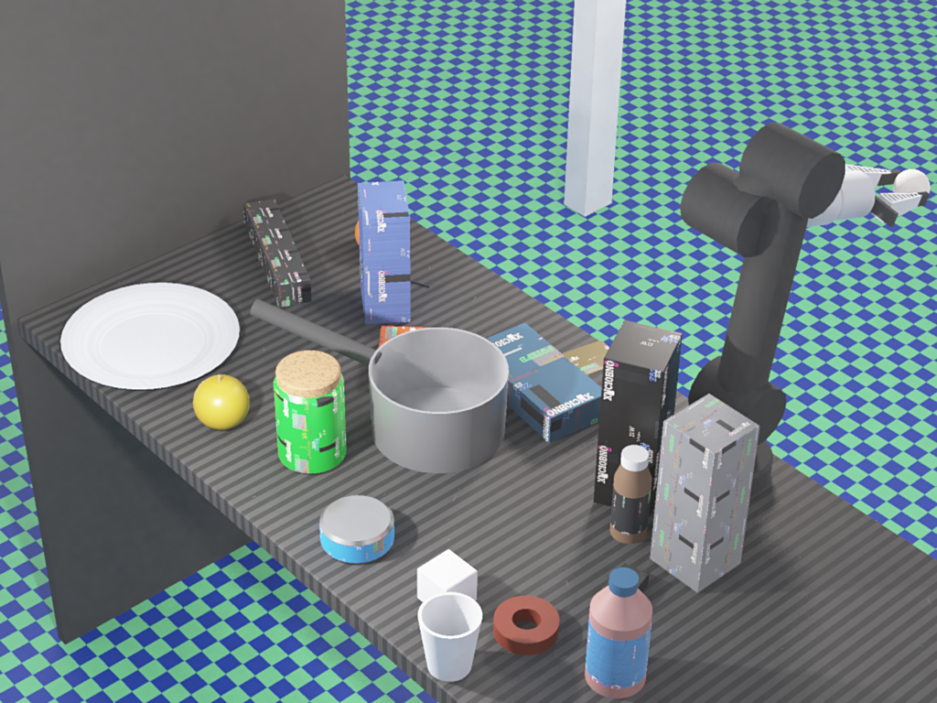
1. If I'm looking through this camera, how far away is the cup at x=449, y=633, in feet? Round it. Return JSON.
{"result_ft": 7}
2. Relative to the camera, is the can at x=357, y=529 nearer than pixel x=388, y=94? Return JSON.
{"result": true}
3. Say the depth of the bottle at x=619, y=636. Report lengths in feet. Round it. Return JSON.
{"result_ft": 6}
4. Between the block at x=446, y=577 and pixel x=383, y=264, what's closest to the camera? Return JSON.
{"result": "block at x=446, y=577"}
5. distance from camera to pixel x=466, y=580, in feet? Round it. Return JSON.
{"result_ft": 7}
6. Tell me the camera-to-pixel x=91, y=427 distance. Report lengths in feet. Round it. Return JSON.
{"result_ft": 9}
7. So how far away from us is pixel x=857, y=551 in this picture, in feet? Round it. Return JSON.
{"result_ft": 7}
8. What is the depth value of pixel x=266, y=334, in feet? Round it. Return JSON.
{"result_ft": 8}
